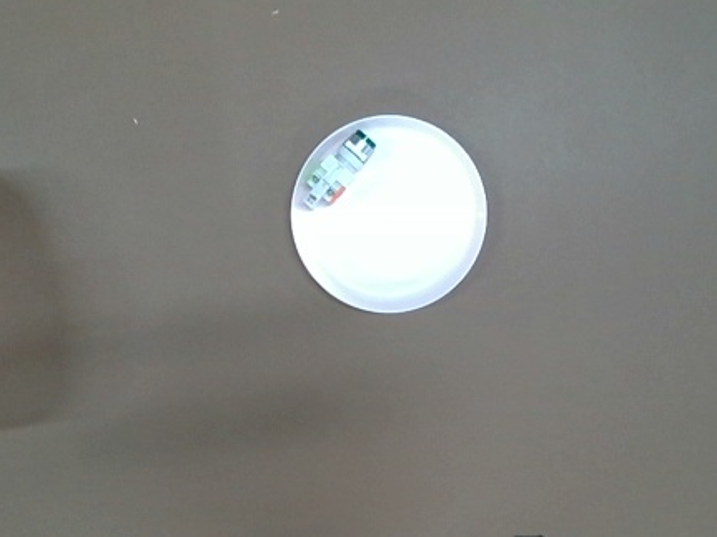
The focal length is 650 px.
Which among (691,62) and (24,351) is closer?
(691,62)

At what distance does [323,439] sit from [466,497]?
0.16m

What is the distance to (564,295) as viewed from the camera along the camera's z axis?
0.63 metres

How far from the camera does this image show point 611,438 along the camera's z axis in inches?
25.25

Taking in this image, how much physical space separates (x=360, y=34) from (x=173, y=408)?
1.342 feet

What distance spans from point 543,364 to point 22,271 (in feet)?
1.73

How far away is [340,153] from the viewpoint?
0.60 meters

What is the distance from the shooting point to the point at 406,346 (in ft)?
2.10

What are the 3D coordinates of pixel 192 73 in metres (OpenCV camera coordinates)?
(-0.157, -0.183, 0.622)

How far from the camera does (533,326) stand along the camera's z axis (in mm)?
634

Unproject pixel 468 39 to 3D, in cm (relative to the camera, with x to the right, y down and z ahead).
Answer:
(10.2, -21.2, 61.2)

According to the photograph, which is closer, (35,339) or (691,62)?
(691,62)

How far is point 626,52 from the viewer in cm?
60.9

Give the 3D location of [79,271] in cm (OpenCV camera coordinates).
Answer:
(-27.7, 0.4, 64.1)

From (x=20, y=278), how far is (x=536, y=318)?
1.687 ft

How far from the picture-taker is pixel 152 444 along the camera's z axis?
0.66m

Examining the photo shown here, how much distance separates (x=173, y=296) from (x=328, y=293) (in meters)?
0.15

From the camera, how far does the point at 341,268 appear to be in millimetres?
630

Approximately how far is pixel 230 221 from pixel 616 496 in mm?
482

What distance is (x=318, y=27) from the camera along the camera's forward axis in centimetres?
61.5
